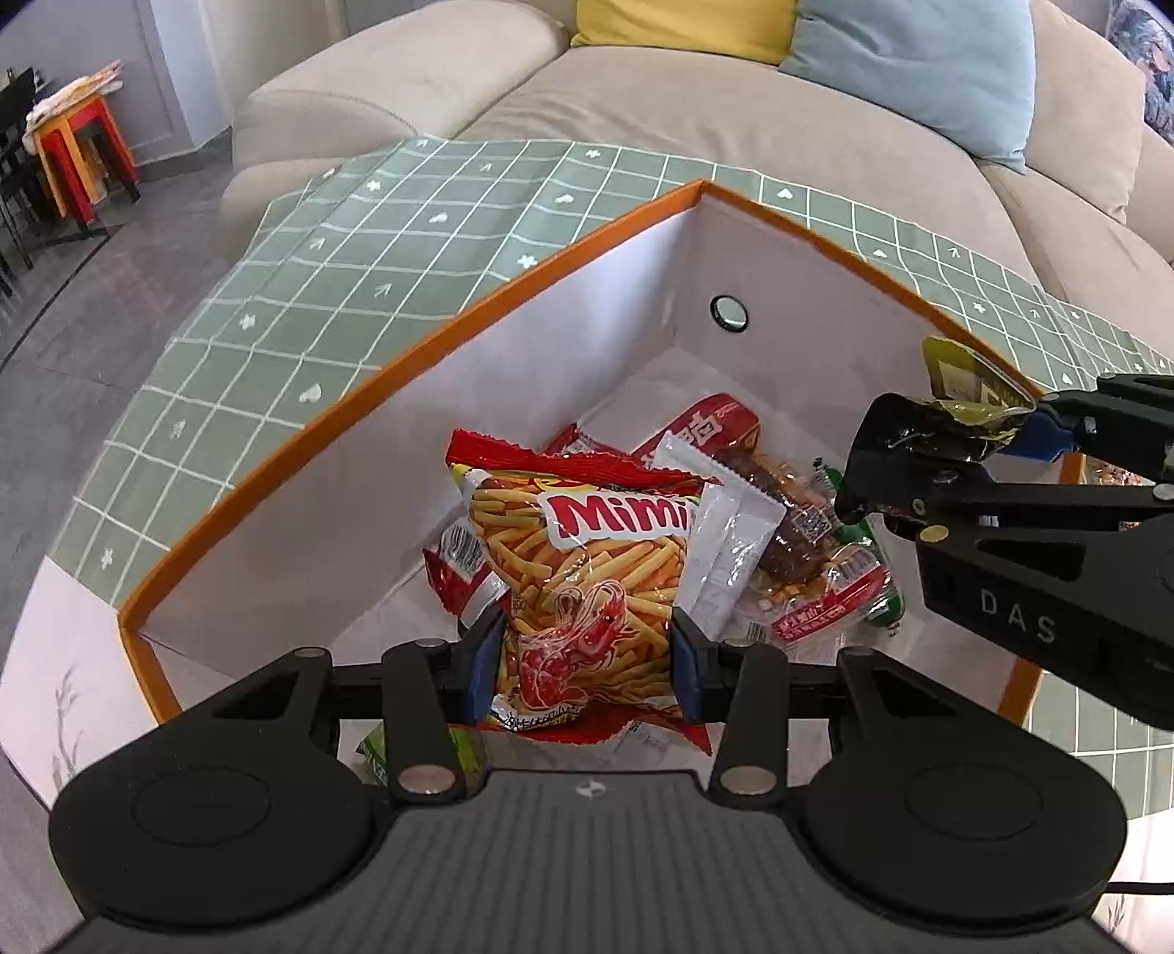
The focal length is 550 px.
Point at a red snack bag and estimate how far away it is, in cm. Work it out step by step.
Location: (585, 534)
Edge pixels: (544, 727), (575, 455)
Apparent size = √((575 − 544)² + (727 − 455)²) = 274 px
Actual size ≈ 7.0 cm
Distance = focal length × actual size / apparent size = 550 × 7.0 / 274 = 14.1 cm
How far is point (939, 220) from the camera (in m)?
0.45
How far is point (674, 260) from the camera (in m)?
0.25
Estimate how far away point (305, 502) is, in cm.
15.7
